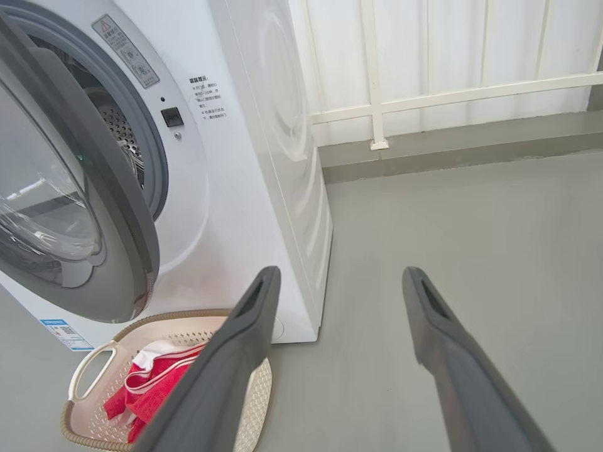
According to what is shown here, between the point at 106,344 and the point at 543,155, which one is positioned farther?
the point at 543,155

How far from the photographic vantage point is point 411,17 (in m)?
1.124

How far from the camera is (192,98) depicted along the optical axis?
1.264 ft

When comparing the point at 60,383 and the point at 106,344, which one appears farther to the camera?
the point at 60,383

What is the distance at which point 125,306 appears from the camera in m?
0.404

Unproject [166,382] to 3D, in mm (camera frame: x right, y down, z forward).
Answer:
(-220, 257, 502)

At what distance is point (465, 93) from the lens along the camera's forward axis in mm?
1192

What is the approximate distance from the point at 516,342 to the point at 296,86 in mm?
678

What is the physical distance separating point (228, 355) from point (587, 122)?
5.229 feet

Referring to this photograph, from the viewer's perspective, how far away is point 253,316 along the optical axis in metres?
0.082

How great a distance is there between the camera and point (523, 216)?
83.8 cm

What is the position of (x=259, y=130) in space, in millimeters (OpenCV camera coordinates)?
(-56, -126, 430)

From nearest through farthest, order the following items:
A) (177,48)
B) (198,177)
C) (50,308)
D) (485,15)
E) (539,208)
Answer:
(177,48)
(198,177)
(50,308)
(539,208)
(485,15)

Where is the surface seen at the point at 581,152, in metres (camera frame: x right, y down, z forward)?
(1.049, -0.281, 1.067)

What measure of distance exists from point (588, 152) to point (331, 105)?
1007 millimetres

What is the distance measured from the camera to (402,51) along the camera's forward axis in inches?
46.75

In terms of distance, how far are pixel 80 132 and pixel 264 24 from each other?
352 millimetres

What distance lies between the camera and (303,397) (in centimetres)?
53.9

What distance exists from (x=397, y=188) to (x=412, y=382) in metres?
0.798

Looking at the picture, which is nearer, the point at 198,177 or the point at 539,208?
the point at 198,177

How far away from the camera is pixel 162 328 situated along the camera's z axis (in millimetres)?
610

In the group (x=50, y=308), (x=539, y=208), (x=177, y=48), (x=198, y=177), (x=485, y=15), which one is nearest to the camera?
(x=177, y=48)

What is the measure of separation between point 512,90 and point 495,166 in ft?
0.998
